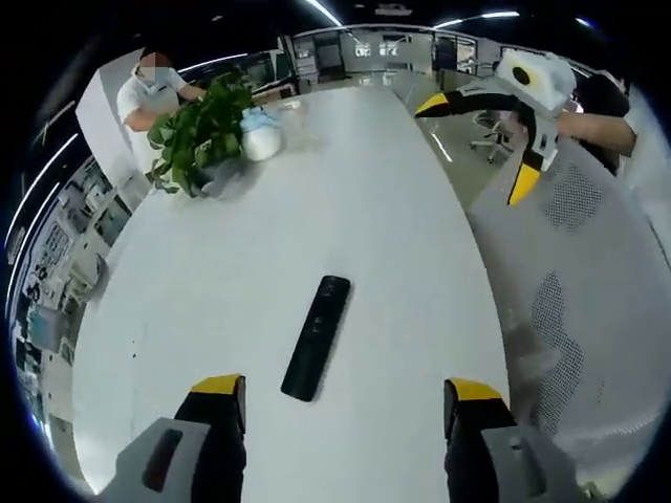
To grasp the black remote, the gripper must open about 3.6 cm.
